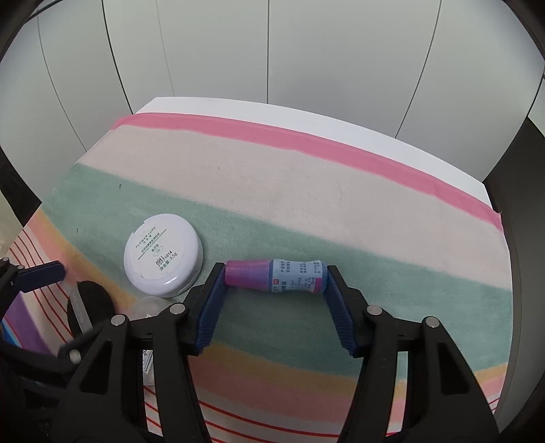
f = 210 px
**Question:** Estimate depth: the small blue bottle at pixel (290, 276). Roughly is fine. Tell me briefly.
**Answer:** 10 cm from the camera.

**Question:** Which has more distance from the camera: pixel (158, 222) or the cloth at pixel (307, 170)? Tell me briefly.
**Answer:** That's the cloth at pixel (307, 170).

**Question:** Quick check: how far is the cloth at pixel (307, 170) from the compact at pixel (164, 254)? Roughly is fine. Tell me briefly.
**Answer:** Best guess: 12 cm.

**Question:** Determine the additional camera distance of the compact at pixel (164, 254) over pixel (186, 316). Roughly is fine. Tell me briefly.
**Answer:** My estimate is 3 cm.

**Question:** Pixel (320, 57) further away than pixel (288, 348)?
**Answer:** yes

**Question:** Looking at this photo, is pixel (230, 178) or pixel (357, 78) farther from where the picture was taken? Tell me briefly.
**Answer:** Pixel (357, 78).

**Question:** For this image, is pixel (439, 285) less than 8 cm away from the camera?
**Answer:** no

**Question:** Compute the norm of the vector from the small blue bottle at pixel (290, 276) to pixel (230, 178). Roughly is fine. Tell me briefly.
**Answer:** Roughly 8 cm in a straight line.

